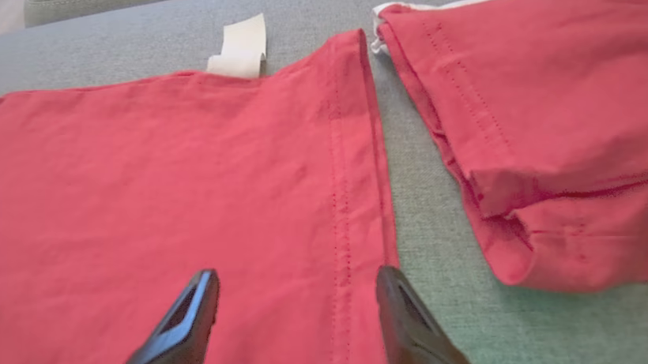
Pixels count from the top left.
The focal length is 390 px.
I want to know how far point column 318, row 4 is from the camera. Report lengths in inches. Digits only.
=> 10.5
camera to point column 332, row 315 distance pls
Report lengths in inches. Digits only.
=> 4.7
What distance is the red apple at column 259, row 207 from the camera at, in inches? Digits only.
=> red apple not visible
